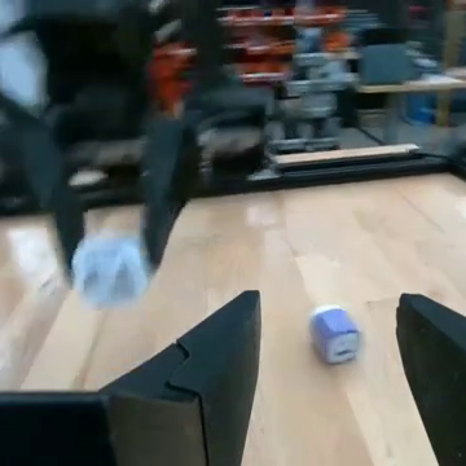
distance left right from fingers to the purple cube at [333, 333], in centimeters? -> 2.3 cm to the right.
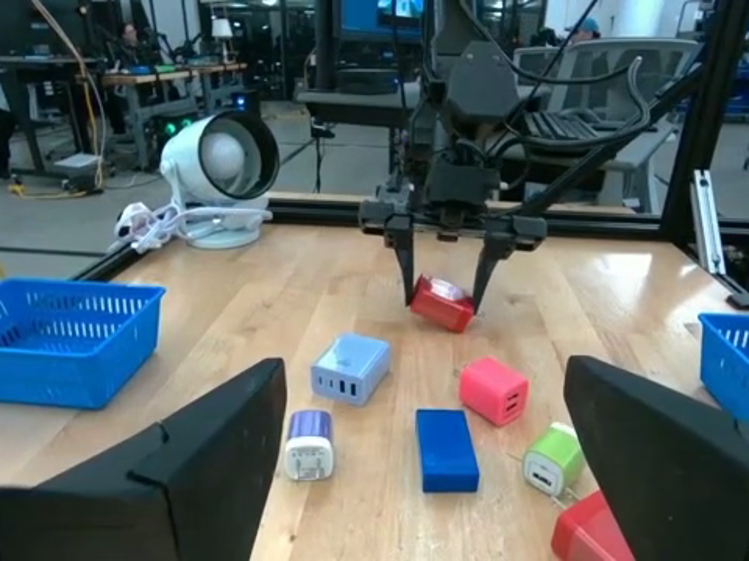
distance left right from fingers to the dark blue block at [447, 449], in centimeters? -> 3.4 cm to the right.
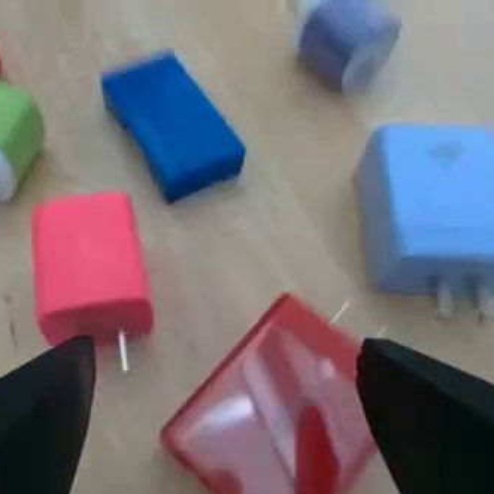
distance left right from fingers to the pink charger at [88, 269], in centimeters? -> 3.5 cm to the left.
